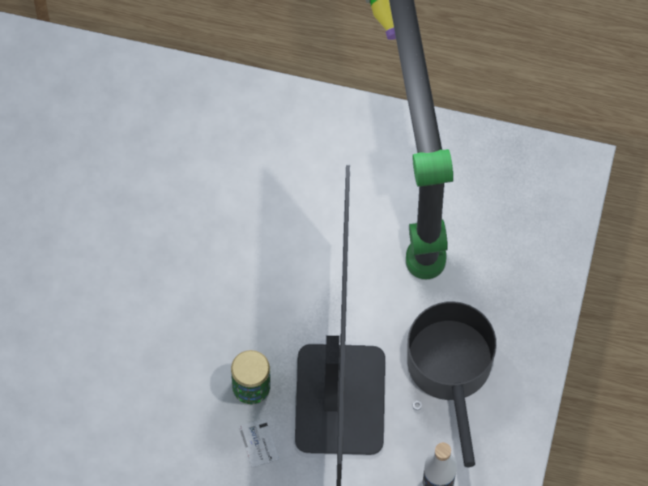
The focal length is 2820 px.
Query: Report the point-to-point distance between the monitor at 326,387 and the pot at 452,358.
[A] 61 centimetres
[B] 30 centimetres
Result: B
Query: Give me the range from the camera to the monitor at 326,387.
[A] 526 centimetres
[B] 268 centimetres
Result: A
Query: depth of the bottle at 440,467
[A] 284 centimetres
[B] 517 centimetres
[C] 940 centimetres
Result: B
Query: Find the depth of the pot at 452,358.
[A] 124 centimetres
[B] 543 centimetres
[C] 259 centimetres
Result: B
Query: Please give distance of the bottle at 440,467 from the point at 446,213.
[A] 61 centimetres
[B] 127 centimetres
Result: A
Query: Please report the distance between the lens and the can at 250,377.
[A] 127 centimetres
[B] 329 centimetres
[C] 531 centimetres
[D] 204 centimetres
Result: C
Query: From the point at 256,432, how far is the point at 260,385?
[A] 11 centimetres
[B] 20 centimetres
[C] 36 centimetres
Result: A
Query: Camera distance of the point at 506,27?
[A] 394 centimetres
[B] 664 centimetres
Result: B
